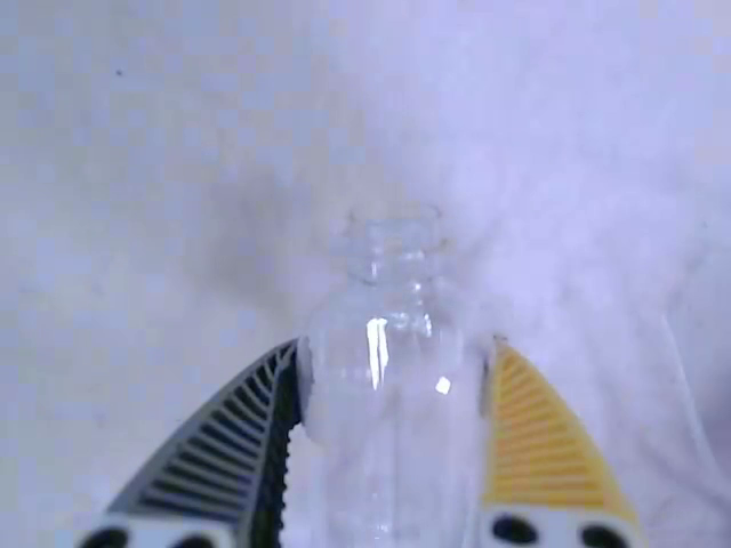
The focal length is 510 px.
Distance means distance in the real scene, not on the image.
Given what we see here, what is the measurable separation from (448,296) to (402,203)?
0.027m

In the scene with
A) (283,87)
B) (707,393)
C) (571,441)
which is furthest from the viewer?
(707,393)

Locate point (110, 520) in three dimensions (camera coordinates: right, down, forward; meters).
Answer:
(-0.037, 0.035, 0.074)

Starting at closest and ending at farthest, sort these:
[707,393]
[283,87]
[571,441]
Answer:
1. [571,441]
2. [283,87]
3. [707,393]

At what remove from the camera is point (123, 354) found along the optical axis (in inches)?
5.45

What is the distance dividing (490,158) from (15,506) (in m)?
0.164

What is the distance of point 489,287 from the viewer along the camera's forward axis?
0.473 feet

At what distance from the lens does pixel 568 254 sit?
14.5cm

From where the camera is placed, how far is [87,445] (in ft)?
0.469

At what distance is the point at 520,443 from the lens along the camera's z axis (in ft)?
0.311

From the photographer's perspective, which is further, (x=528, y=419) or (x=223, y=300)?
(x=223, y=300)

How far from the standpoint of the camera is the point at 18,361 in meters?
0.136

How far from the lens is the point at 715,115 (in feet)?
0.461

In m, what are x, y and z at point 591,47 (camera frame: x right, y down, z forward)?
(0.058, -0.059, 0.133)

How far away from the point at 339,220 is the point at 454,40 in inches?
2.10

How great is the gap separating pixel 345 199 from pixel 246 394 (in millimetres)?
56

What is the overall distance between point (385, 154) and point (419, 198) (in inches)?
0.57

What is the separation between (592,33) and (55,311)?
0.156 metres

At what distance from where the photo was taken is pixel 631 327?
0.496ft

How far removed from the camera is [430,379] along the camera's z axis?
0.135 m

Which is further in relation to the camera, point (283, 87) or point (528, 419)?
point (283, 87)

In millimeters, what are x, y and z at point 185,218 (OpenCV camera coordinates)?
(-46, -14, 132)

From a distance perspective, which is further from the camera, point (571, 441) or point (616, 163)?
point (616, 163)
